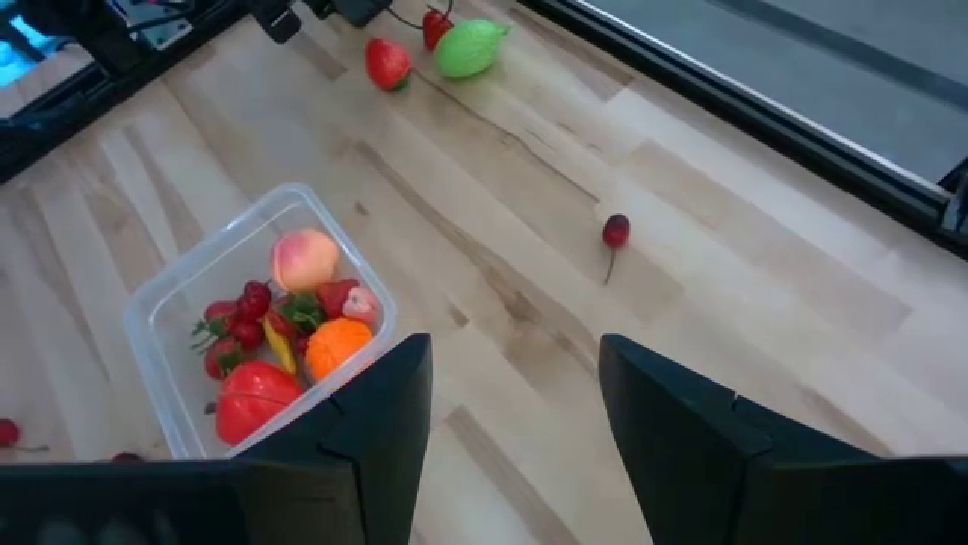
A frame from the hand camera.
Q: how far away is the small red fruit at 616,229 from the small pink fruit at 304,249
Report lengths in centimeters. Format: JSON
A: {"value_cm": 24.1}
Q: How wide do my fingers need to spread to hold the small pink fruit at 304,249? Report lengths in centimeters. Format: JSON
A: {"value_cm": 5.0}
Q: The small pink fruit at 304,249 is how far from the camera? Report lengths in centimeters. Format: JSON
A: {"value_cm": 38.5}
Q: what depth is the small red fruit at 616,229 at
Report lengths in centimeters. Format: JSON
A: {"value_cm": 37.3}
